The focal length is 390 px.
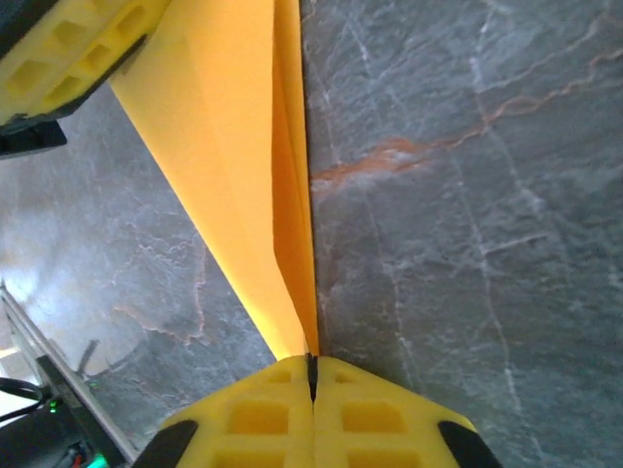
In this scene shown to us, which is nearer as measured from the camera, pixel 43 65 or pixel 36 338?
pixel 43 65

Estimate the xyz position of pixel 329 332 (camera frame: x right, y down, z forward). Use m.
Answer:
(0.004, 0.023, 0.091)

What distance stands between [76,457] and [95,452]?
0.031 meters

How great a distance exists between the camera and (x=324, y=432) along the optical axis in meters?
0.061

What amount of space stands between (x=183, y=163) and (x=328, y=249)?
0.182 ft

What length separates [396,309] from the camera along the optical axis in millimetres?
76

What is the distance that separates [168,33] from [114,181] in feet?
0.261

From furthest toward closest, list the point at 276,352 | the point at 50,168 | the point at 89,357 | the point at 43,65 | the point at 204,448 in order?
1. the point at 89,357
2. the point at 50,168
3. the point at 276,352
4. the point at 43,65
5. the point at 204,448

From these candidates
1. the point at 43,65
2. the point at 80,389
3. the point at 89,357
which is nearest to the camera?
the point at 43,65

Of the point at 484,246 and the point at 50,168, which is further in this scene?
the point at 50,168

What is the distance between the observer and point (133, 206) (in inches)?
5.97

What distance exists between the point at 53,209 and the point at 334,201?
226 millimetres

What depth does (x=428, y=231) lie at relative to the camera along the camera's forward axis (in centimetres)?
6.7

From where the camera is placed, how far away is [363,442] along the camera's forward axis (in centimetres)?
5.9

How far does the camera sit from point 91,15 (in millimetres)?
77

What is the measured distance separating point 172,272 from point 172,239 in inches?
0.55

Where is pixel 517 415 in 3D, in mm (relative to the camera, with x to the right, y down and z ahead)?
(34, 30, 64)

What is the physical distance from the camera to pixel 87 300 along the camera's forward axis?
0.239m

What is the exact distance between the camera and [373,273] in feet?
0.255

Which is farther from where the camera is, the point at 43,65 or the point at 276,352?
the point at 276,352

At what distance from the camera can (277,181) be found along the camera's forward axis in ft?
0.286

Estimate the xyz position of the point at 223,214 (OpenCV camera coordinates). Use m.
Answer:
(-0.024, -0.005, 0.107)

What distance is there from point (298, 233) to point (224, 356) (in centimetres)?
6.6
